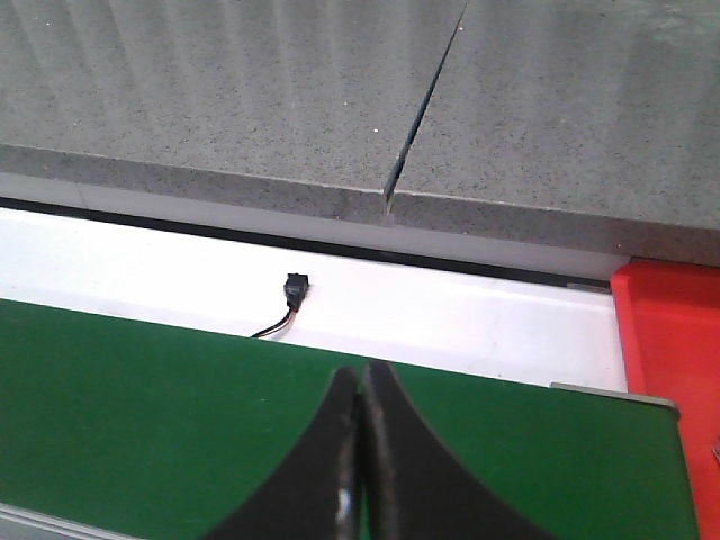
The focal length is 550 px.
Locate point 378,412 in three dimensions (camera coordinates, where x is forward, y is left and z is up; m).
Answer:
(0.093, -0.004, -0.026)

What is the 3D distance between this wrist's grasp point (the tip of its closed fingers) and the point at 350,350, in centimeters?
37.3

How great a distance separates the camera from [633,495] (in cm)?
31.1

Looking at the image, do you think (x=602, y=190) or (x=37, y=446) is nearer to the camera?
(x=37, y=446)

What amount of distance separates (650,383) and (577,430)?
14.0 centimetres

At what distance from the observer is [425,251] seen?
0.55 m

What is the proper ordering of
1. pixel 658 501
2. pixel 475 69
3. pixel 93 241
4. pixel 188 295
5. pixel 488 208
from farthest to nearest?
pixel 475 69
pixel 93 241
pixel 188 295
pixel 488 208
pixel 658 501

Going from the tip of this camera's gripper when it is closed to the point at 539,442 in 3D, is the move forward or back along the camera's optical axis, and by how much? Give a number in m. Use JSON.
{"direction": "forward", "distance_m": 0.220}

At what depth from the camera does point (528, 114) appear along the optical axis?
59.8 cm

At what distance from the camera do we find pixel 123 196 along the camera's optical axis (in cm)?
61.6

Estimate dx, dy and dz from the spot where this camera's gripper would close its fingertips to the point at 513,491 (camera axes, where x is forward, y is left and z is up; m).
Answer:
(0.199, -0.086, -0.100)

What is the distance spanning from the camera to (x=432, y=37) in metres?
0.77

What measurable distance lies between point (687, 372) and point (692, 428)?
5.2 centimetres

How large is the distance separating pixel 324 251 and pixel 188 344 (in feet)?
0.70

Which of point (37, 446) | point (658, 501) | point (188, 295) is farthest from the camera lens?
point (188, 295)

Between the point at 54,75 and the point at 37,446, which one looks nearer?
the point at 37,446

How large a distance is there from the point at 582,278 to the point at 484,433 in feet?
0.81

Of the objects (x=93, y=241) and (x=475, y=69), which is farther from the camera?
(x=475, y=69)

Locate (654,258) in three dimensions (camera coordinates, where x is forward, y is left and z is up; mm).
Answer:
(475, -253, -1)

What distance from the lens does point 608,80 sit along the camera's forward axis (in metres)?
0.65

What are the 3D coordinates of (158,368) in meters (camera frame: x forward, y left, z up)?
(0.391, 0.139, -0.078)

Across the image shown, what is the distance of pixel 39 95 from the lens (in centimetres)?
68.3

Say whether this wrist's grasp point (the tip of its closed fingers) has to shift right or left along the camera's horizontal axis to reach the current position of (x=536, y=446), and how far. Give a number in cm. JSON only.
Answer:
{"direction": "right", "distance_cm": 10.5}

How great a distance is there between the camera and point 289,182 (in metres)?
0.52

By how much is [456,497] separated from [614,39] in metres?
0.82

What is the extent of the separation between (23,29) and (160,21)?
8.36 inches

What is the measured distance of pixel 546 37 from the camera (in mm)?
757
